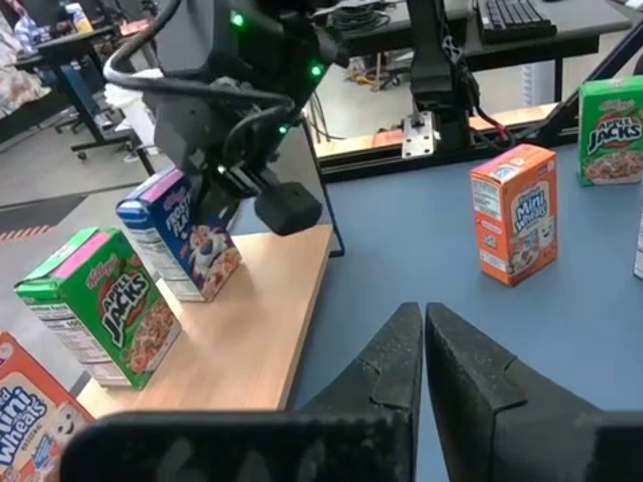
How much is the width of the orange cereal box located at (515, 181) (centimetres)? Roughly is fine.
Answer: 8 cm
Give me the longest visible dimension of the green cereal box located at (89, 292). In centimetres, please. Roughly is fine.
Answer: 13 cm
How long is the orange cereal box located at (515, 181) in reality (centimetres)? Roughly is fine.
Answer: 13 cm
